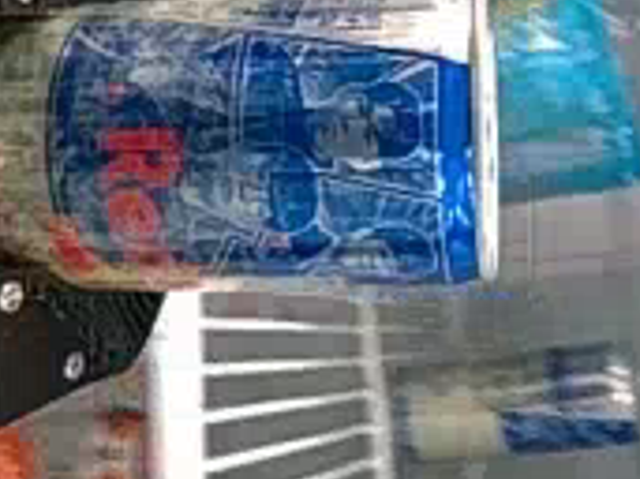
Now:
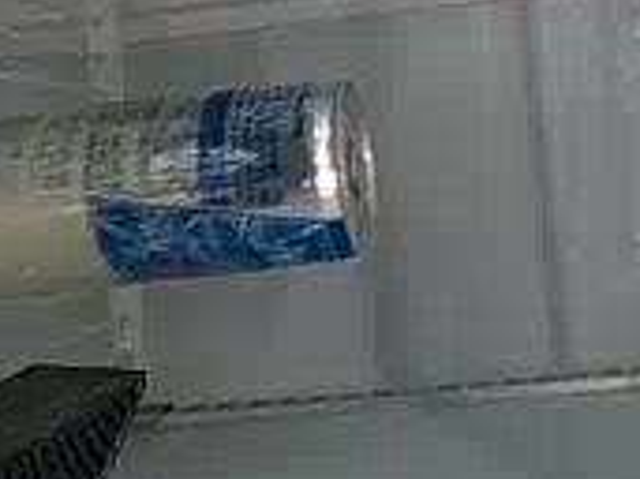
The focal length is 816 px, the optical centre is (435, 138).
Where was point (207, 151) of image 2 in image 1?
[553, 382]
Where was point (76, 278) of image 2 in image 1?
[487, 454]
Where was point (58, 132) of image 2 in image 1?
[476, 372]
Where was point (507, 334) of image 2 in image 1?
out of view
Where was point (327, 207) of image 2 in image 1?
[623, 413]
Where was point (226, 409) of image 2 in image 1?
out of view
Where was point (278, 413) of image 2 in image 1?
out of view
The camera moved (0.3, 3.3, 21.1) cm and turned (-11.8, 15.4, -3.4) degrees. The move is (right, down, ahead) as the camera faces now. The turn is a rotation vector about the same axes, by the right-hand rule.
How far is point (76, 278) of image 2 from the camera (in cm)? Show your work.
Match in image 1: (487, 454)
Lens distortion: small
Without the rotation = (487, 454) rotated by (11.8, -15.4, 3.4) degrees = (254, 272)
Disparity in x = 254 - 76 = 178 px
Pixels from centre = 254 - 435 = -181 px
Depth = (focal length · move right - pixels from centre · move ahead) / disparity = (816 · 0.3 - (-181) · 21.1) / 178 = (244.8 - (-3819.1)) / 178 = 4063.9 / 178 = 22.8 cm
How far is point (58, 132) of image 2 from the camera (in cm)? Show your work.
Match in image 1: (476, 372)
Lens distortion: small
Without the rotation = (476, 372) rotated by (11.8, -15.4, 3.4) degrees = (247, 196)
Disparity in x = 247 - 58 = 189 px
Pixels from centre = 247 - 435 = -188 px
Depth = (focal length · move right - pixels from centre · move ahead) / disparity = (816 · 0.3 - (-188) · 21.1) / 189 = (244.8 - (-3966.8)) / 189 = 4211.6 / 189 = 22.3 cm
